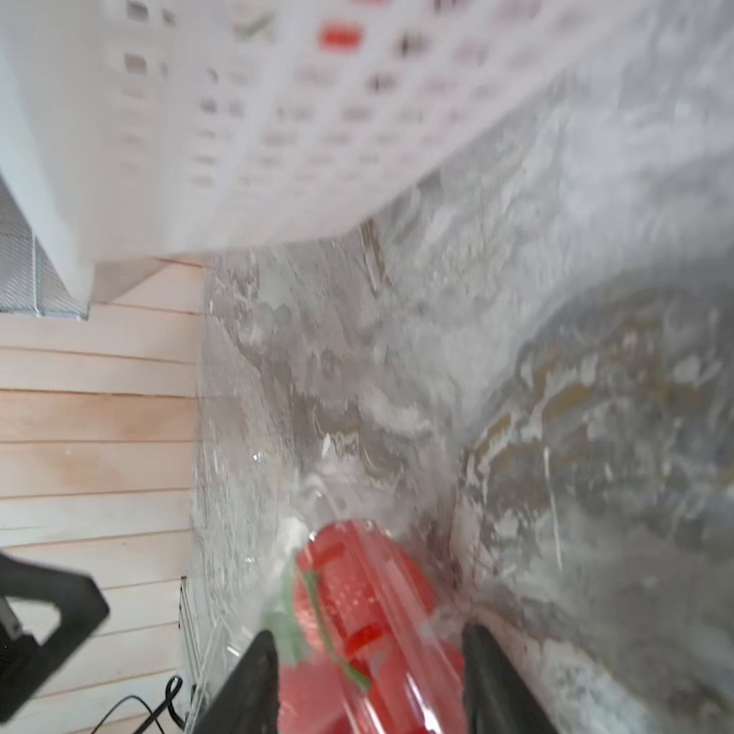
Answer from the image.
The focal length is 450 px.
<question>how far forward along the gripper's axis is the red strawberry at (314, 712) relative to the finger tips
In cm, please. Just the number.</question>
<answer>1.2</answer>
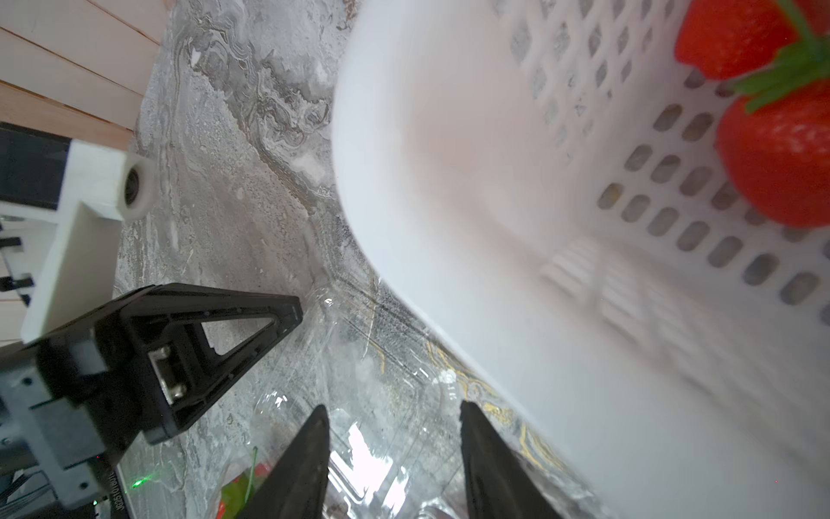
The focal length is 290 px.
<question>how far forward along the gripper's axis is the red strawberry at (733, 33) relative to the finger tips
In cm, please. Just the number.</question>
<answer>5.0</answer>
